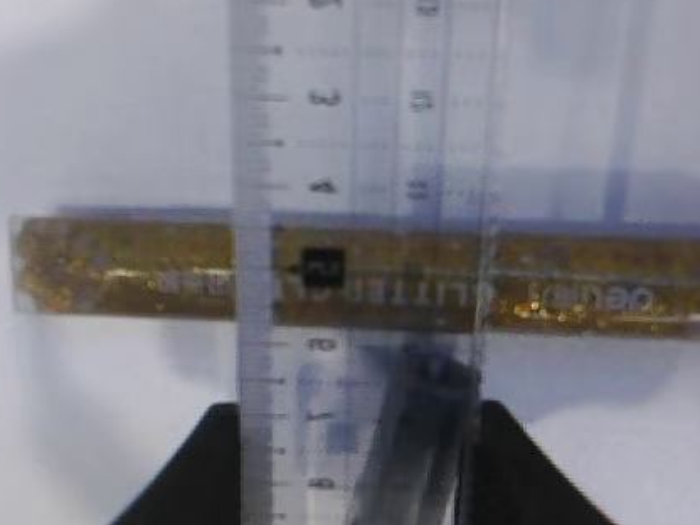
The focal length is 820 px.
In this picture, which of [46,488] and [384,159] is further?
[46,488]

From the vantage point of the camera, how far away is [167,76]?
0.371 feet

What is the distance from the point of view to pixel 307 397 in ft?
0.354

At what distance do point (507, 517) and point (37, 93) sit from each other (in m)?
0.083

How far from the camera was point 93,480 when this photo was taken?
5.50 inches

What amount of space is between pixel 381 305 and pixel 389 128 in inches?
0.88

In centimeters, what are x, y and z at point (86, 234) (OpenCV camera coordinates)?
(-3.6, -0.4, 11.4)

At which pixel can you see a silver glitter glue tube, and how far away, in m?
(406, 487), 0.111 m

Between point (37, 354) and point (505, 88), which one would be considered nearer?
point (505, 88)

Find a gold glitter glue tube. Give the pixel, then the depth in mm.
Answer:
(372, 271), 104 mm

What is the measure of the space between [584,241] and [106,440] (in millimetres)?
82

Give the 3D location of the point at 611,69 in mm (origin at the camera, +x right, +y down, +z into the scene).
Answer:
(34, -25, 108)

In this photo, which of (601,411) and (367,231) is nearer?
(367,231)

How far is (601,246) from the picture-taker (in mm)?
108

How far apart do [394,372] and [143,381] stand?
4.6 cm

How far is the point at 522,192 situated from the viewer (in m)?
0.114

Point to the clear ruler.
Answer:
(364, 133)

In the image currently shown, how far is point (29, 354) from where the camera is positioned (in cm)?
13.2

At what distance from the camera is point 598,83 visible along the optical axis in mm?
109

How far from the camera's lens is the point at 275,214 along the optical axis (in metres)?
0.102
